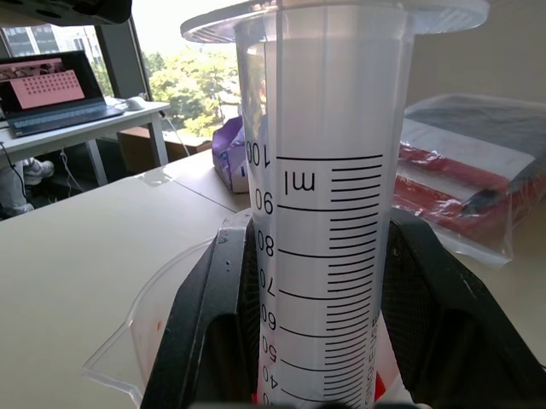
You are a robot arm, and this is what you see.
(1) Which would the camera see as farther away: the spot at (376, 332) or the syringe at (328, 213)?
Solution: The spot at (376, 332) is more distant.
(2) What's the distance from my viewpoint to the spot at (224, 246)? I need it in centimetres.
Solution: That's 7.9 cm.
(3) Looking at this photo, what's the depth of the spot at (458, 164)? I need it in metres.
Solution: 0.328 m, roughly.
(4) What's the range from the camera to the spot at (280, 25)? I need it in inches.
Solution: The camera is 2.5 in from the spot at (280, 25).
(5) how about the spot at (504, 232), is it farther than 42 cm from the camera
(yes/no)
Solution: No.
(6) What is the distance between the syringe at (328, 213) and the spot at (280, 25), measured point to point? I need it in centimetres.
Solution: Roughly 3.7 cm.
